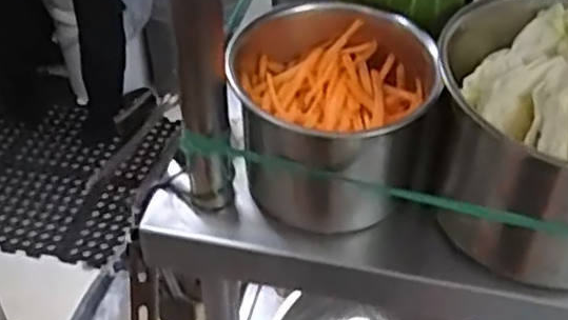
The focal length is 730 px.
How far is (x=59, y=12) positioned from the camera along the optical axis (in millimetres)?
1928

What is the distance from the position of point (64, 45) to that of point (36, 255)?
57.2 centimetres

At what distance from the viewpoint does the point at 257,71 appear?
44.0cm

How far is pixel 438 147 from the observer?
16.23 inches

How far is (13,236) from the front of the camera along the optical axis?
1.850m

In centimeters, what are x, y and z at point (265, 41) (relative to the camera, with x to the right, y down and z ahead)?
(-1.0, -7.2, 44.4)

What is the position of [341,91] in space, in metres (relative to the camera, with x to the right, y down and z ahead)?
(0.035, -0.041, 0.429)

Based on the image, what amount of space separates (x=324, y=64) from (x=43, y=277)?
4.893ft

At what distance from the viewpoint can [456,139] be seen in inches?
15.58

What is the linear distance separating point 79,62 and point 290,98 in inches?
66.86

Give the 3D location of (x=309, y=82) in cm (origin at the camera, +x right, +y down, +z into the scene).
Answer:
(1.6, -4.7, 44.0)

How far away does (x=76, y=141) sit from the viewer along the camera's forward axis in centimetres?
204.5

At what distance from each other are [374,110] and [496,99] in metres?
0.070

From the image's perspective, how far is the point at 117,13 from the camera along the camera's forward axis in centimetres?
185.1

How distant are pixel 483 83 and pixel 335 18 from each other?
3.86 inches

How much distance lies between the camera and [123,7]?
183.0 cm

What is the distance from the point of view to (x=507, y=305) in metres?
0.414
